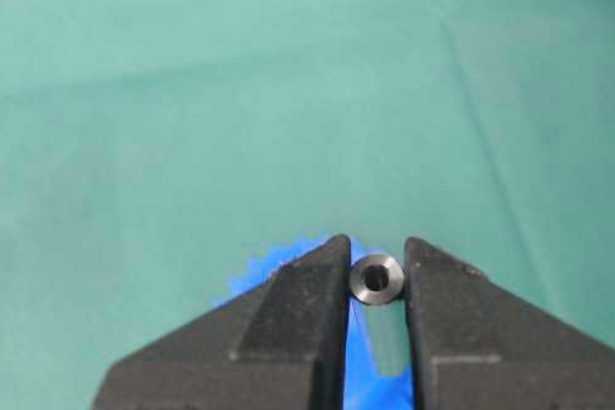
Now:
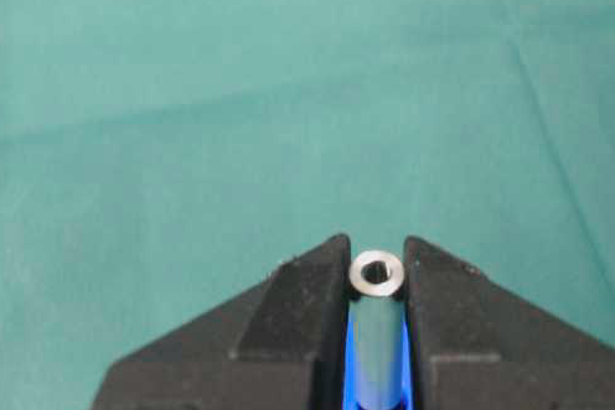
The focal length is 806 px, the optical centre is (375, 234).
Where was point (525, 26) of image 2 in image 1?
[457, 10]
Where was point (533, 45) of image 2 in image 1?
[463, 27]
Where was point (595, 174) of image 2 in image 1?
[511, 143]
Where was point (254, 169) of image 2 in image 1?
[214, 132]
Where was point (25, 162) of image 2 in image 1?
[6, 122]
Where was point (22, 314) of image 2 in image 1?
[7, 256]
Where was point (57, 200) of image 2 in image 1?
[36, 156]
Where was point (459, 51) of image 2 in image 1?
[398, 31]
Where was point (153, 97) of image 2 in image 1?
[122, 65]
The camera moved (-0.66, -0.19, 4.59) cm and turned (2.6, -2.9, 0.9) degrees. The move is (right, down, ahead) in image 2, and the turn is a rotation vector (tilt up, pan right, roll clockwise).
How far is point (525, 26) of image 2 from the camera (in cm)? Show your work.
Match in image 1: (457, 10)
Lens distortion: small
Without the rotation = (457, 10) rotated by (-2.6, 2.9, -0.9) degrees = (494, 46)
Parallax in x = 494 - 525 = -31 px
Pixels from centre = 494 - 375 = 119 px
Depth = (focal length * move right - pixels from centre * move ahead) / parallax = (806 * (-0.66) - 119 * 4.59) / (-31) = (-531.96 - 546.21) / (-31) = -1078.17 / (-31) = 34.8 cm
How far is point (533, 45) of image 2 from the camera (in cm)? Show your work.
Match in image 1: (463, 27)
Lens distortion: small
Without the rotation = (463, 27) rotated by (-2.6, 2.9, -0.9) degrees = (500, 63)
Parallax in x = 500 - 533 = -33 px
Pixels from centre = 500 - 375 = 125 px
Depth = (focal length * move right - pixels from centre * move ahead) / parallax = (806 * (-0.66) - 125 * 4.59) / (-33) = (-531.96 - 573.75) / (-33) = -1105.71 / (-33) = 33.5 cm
